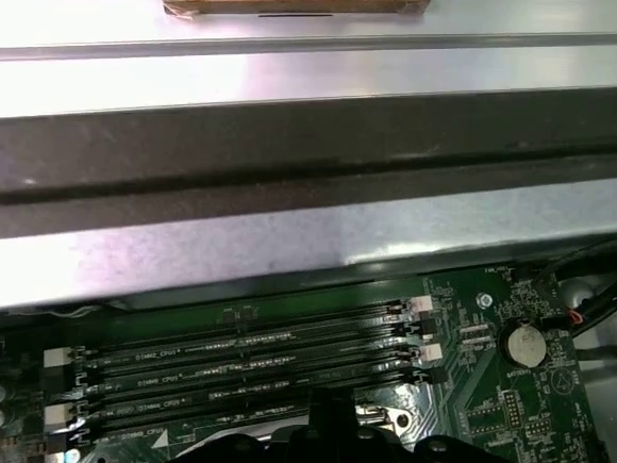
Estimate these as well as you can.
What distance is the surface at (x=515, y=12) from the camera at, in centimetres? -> 28
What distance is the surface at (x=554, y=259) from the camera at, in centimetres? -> 22
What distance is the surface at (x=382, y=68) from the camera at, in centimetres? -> 26
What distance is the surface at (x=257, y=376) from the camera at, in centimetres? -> 18
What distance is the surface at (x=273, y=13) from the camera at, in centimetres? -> 25
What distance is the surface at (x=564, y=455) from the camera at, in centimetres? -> 20
